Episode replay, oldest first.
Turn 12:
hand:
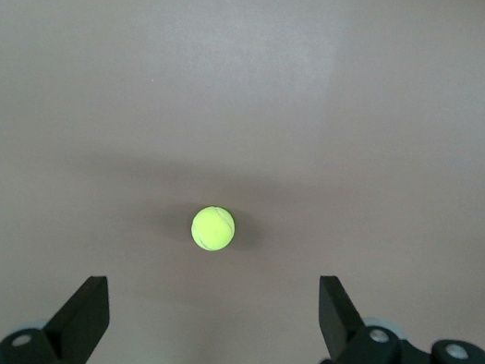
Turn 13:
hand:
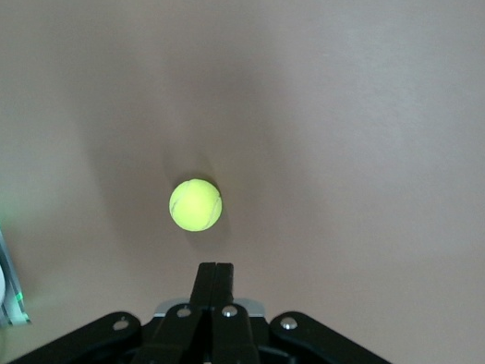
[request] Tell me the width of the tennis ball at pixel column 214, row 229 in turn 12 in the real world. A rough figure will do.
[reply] Roughly 7 centimetres
